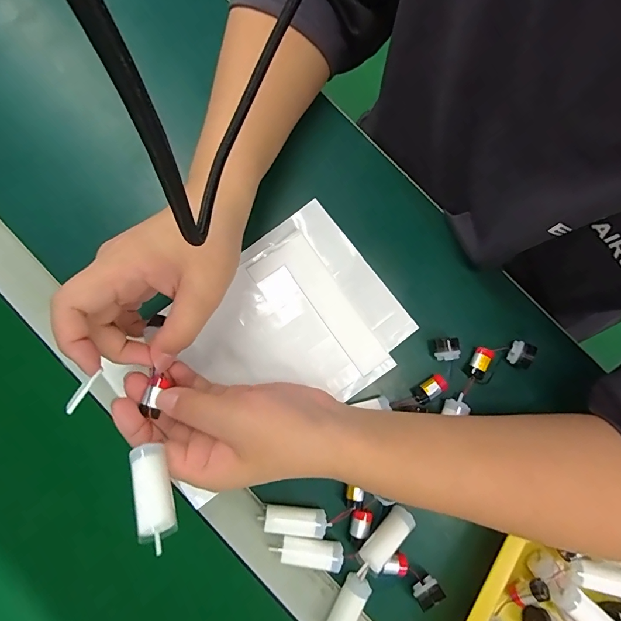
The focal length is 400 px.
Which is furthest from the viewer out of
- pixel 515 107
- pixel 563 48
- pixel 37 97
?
pixel 37 97

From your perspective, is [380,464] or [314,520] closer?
[380,464]

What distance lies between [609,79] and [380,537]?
327 mm

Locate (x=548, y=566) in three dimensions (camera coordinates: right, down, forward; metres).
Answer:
(0.192, 0.206, 0.320)

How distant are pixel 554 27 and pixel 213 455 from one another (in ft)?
1.008

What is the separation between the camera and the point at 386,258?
1.235 ft

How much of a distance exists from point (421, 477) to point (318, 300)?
17.0cm

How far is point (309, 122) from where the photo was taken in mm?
372

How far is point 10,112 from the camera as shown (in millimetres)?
368

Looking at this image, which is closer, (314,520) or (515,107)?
(515,107)

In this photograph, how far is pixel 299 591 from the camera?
1.065 ft

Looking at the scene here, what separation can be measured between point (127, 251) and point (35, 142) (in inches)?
9.38

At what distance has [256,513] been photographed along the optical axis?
1.062 ft

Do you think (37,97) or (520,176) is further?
(37,97)

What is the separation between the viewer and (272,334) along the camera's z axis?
348 millimetres

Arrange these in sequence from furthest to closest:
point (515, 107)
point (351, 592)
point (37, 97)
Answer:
point (37, 97)
point (351, 592)
point (515, 107)

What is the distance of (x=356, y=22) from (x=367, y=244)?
183 mm

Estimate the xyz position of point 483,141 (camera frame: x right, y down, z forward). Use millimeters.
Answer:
(122, -119, 280)

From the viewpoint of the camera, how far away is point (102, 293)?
0.226 m

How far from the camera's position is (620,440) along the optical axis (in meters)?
0.257

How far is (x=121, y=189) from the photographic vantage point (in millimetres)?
381

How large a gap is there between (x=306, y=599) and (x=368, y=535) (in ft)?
0.249

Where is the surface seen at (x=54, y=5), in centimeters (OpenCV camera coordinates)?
(-23.7, -28.2, 36.7)
